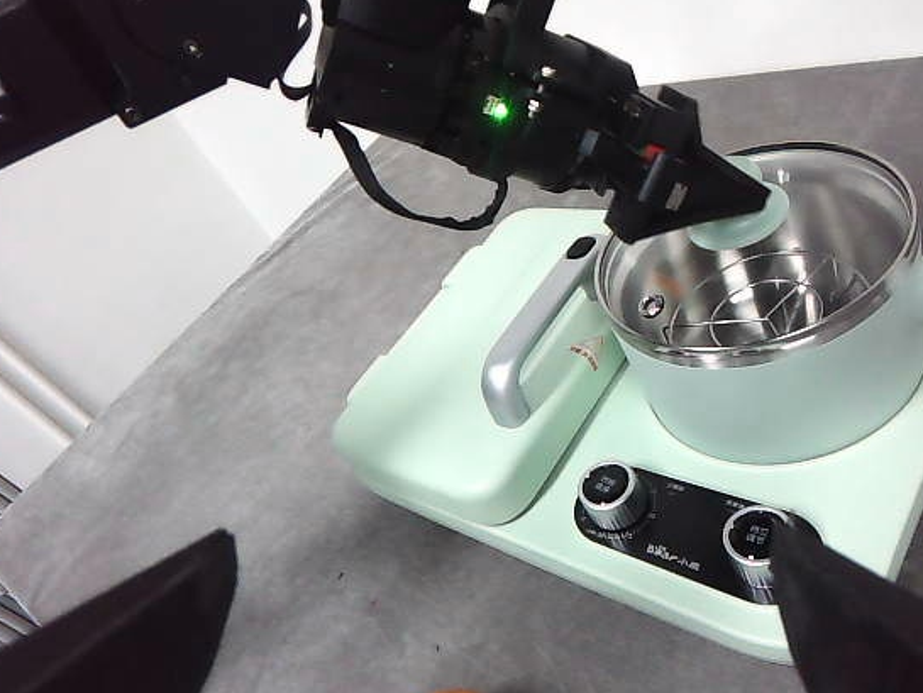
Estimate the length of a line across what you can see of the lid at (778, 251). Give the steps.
Real span ≈ 14.9 cm
Opposite edges: (636, 347), (897, 173)
Span in the image = √((897 - 636)² + (347 - 173)²) = 314 px
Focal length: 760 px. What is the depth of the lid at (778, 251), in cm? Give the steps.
Distance from the camera = focal length · real span / span in the image = 760 · 14.9 / 314 = 36.1 cm
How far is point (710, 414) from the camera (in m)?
0.39
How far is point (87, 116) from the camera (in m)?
0.28
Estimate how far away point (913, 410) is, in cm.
38.4
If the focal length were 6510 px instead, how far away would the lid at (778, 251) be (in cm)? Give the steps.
Distance from the camera = focal length · real span / span in the image = 6510 · 14.9 / 314 = 308.9 cm
